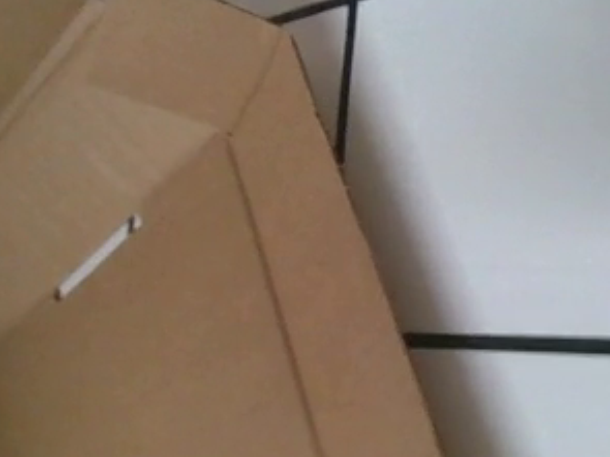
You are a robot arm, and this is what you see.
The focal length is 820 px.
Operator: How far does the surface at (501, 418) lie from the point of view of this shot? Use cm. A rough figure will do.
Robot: Roughly 18cm.
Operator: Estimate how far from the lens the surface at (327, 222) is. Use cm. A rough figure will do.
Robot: Roughly 23cm.
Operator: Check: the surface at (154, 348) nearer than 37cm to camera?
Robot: Yes.
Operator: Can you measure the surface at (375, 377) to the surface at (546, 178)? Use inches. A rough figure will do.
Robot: Roughly 3in.
